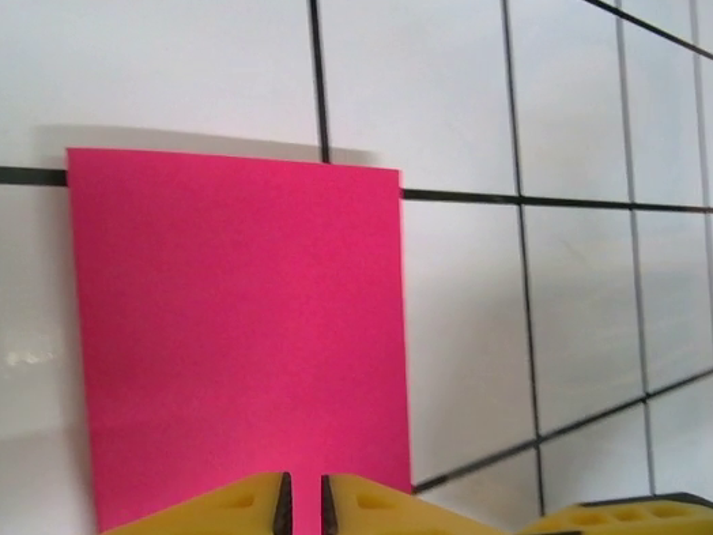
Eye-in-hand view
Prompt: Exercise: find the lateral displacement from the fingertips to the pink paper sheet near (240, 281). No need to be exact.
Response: Left by 2 centimetres.

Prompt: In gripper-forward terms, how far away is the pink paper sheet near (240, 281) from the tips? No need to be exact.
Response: ~6 centimetres.

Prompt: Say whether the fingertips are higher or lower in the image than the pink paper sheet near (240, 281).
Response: Lower.

